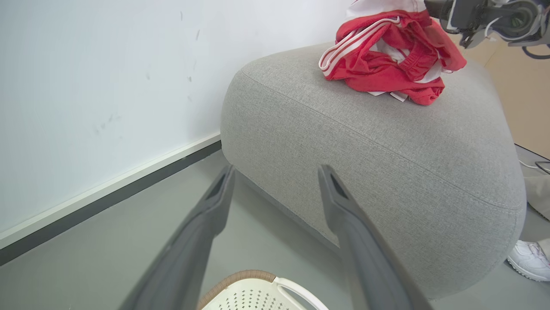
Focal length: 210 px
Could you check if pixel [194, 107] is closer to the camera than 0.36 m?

No

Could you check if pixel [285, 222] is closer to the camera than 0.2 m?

No

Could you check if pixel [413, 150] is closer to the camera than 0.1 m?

No

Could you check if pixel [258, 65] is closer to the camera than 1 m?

Yes

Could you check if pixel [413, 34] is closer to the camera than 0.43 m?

Yes

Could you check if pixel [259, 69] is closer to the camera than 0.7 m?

Yes

